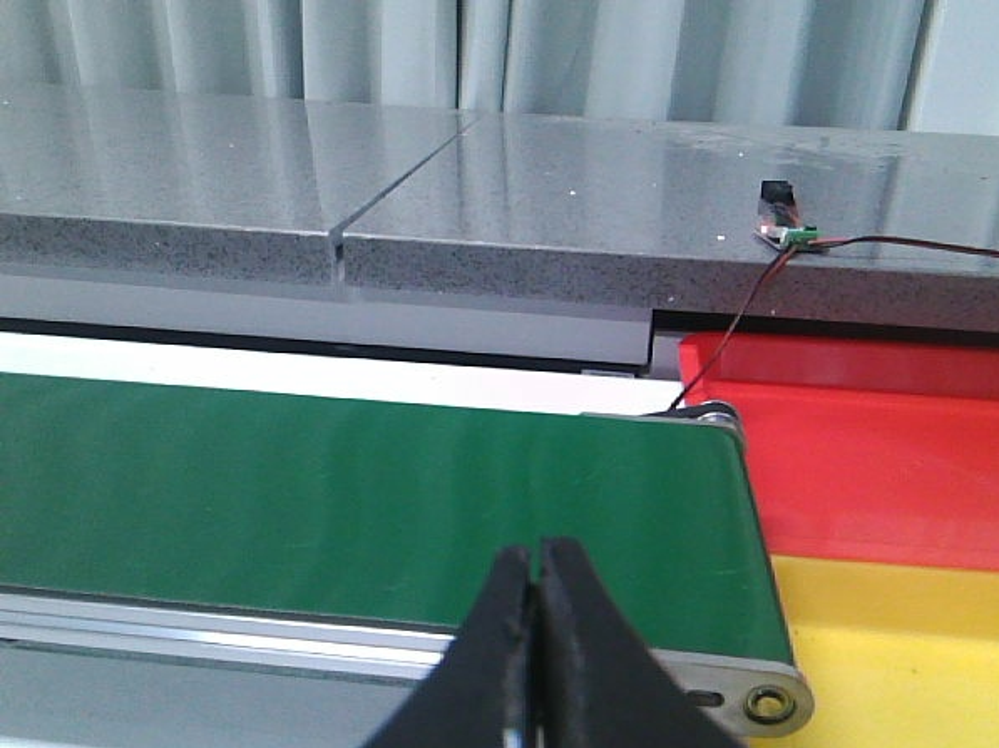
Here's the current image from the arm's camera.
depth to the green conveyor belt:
32.8cm.
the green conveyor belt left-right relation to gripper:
Left.
